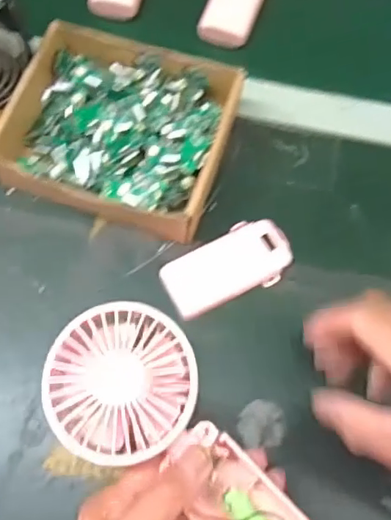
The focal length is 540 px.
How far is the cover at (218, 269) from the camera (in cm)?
41.0
